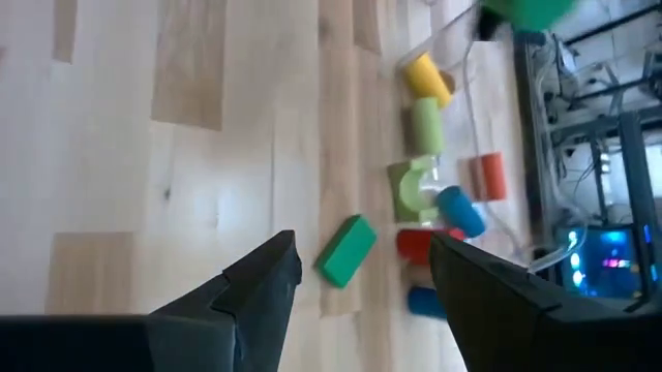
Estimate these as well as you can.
**Question:** In pixel coordinates with the origin at the top-left and y increasing downward, which has the larger y value: the block located at (350, 244) or the green cylinder located at (426, 117)?
(1) the block
(2) the green cylinder
**Answer:** 1

**Question:** If you cropped rows off the top of the photo one at a time, which of the green cylinder located at (426, 117) or the block located at (350, 244) would disappear first?
(1) the block
(2) the green cylinder
**Answer:** 2

